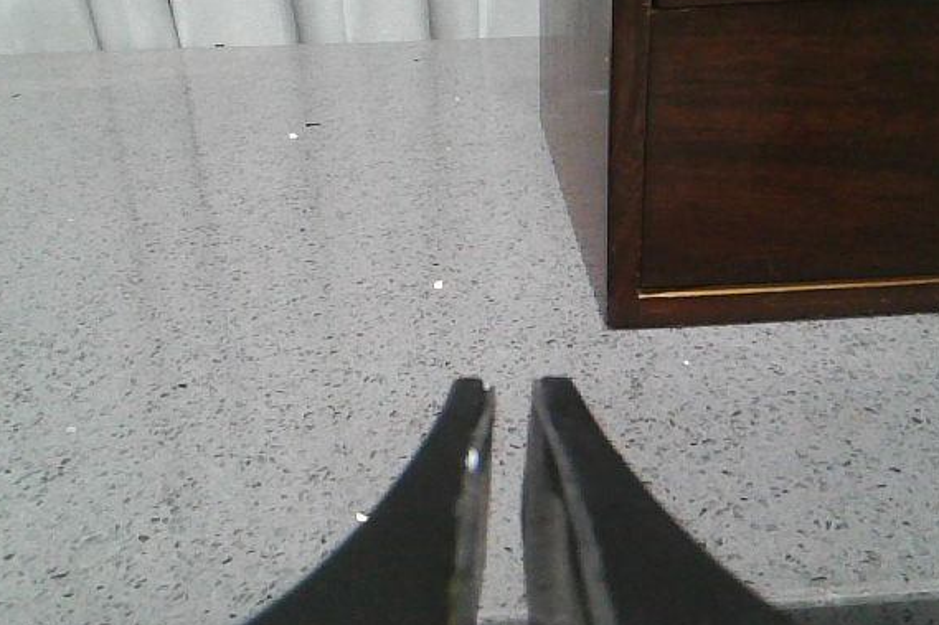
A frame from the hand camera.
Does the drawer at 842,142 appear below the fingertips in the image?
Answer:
No
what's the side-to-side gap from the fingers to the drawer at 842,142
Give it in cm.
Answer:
Right: 11.2 cm
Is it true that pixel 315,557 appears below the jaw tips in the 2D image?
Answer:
Yes
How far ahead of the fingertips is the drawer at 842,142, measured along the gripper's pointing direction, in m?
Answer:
Approx. 0.161 m
